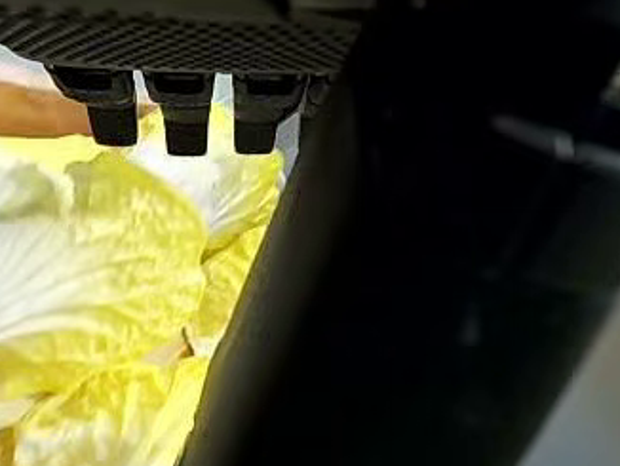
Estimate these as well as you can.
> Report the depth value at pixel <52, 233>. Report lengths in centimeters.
Depth: 18.7 centimeters.
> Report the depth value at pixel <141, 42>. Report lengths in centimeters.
Depth: 7.5 centimeters.
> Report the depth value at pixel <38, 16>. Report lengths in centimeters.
Depth: 6.4 centimeters.
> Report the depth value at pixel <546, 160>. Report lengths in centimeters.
Depth: 4.7 centimeters.
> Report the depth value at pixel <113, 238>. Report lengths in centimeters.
Depth: 21.1 centimeters.
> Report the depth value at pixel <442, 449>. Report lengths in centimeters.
Depth: 5.4 centimeters.
